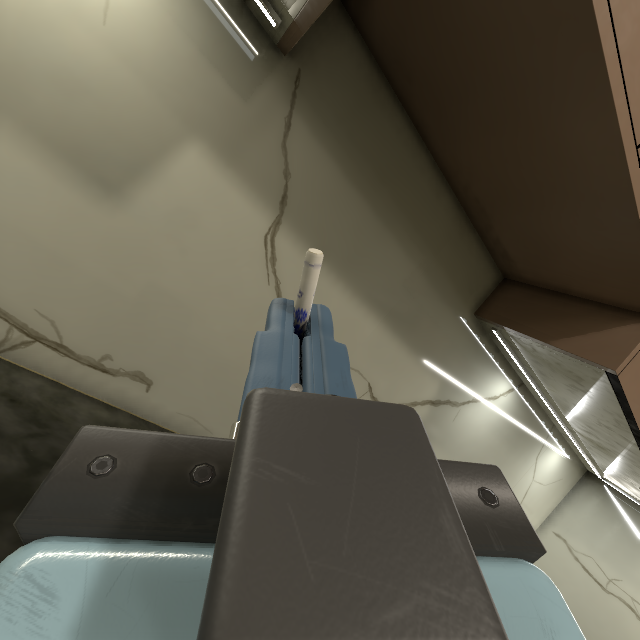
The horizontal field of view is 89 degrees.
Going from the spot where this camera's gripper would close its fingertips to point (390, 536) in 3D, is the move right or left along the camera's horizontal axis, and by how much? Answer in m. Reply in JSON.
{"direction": "right", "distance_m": 0.020}

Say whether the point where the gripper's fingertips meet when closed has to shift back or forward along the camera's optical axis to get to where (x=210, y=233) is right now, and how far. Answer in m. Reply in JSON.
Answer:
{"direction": "forward", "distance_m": 0.384}

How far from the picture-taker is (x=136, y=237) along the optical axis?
1.649ft

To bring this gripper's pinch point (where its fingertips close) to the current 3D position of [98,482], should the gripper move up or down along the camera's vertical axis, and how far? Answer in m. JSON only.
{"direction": "down", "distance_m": 0.026}

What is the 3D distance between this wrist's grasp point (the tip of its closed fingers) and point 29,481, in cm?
42.1

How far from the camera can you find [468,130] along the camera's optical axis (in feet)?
1.751

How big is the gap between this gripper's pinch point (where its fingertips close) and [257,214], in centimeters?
45.3

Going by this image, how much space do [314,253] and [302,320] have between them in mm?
30

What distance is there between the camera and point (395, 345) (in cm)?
78.5

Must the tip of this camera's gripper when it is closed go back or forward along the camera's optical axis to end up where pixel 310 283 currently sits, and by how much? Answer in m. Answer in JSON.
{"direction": "back", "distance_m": 0.027}

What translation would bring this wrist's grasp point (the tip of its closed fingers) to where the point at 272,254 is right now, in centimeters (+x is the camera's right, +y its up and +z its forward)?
(-7.5, 12.2, 43.6)

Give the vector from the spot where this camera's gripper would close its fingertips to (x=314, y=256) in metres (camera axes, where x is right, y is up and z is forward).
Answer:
(0.009, 0.027, -0.033)

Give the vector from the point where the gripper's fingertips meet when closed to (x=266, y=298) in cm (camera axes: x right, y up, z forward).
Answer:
(-9.0, 4.3, 46.0)

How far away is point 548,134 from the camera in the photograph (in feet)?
1.454

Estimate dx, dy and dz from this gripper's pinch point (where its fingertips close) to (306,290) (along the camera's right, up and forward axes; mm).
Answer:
(6, 15, -25)

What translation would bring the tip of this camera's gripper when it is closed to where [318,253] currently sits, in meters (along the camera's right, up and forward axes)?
(0.011, 0.028, -0.032)

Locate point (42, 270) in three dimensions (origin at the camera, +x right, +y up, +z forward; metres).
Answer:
(-0.401, 0.071, 0.471)

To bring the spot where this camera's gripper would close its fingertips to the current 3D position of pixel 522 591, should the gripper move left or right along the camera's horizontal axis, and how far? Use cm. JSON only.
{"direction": "right", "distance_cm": 4.6}
